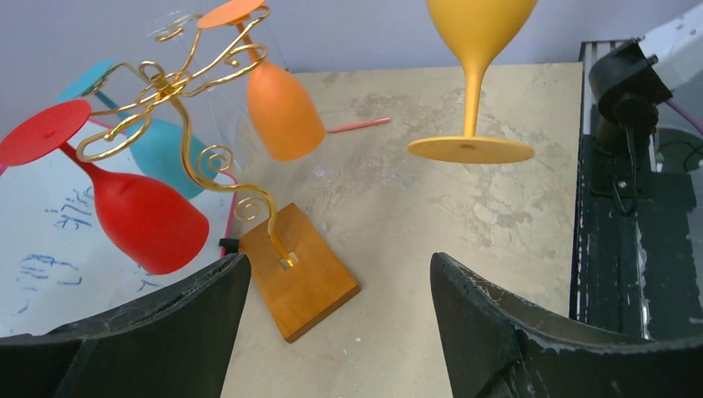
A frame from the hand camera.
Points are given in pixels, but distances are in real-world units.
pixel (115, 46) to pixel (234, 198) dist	33.2 cm
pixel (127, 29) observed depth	62.7 cm
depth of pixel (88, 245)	46.2 cm
